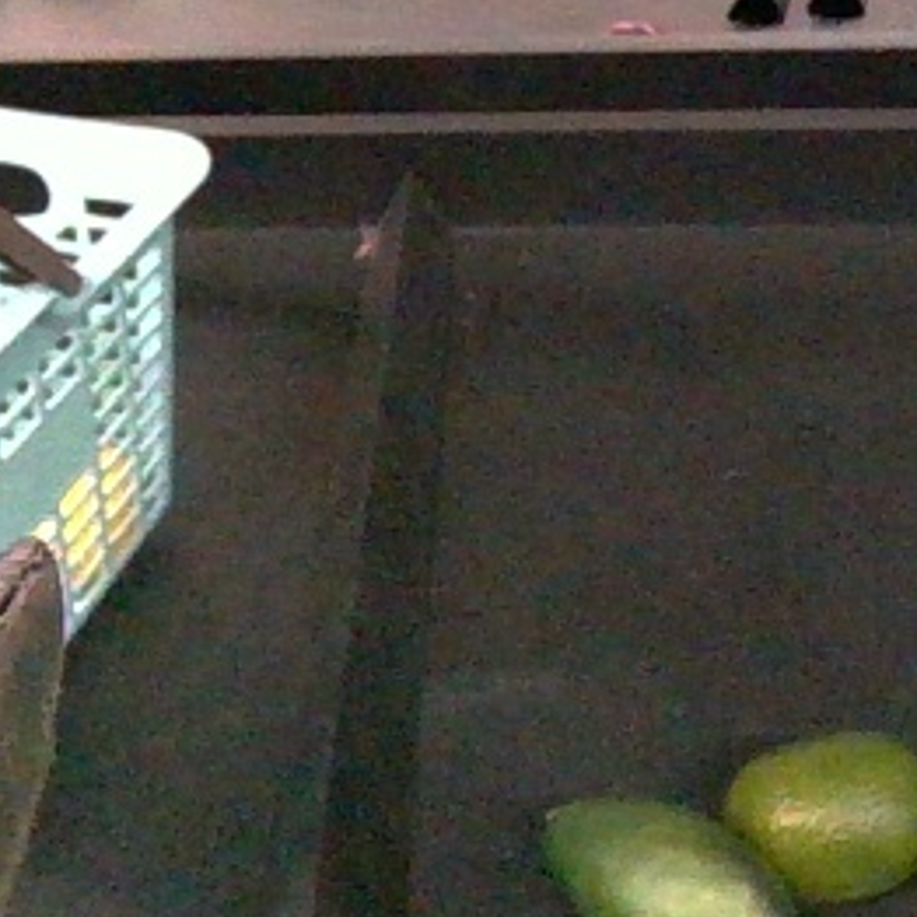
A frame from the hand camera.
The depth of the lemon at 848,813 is 19 inches.
